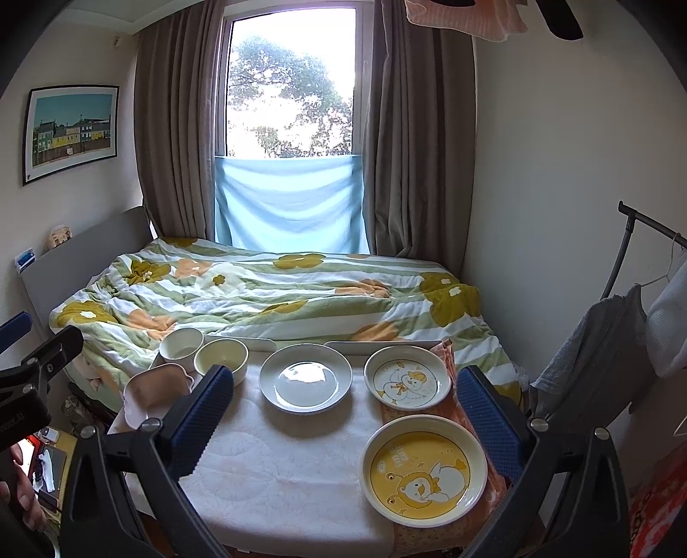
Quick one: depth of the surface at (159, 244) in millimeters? Approximately 1338 millimeters
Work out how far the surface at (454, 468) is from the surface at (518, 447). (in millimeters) Approximately 362 millimeters
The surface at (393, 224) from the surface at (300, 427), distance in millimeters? Approximately 1274 millimeters
